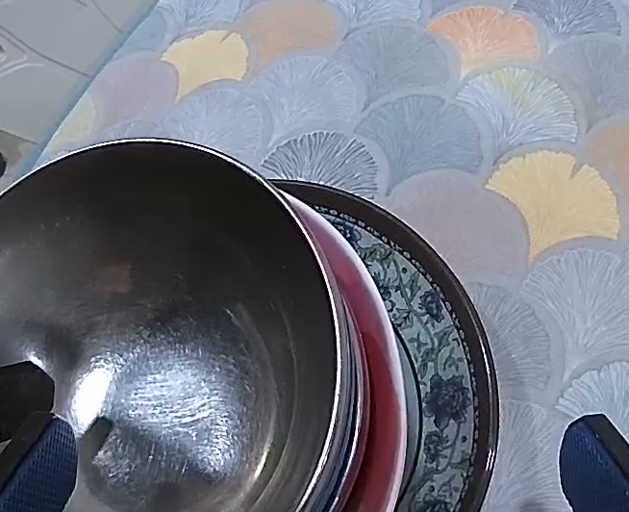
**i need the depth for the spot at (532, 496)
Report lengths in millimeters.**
approximately 188 mm

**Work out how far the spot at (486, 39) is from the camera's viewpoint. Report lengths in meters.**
approximately 0.259 m

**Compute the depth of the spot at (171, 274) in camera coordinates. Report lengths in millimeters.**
approximately 136 mm

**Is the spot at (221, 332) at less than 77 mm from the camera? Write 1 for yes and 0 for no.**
0

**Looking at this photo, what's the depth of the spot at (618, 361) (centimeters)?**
approximately 19.6 cm

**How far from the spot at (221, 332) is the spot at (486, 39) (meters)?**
approximately 0.203 m

